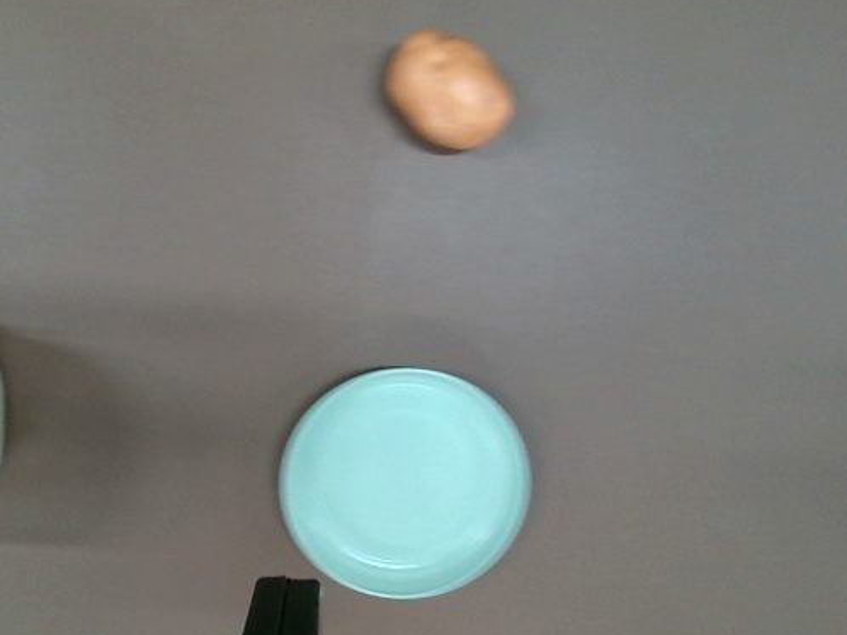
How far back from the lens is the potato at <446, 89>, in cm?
45 cm
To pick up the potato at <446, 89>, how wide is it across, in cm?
7 cm
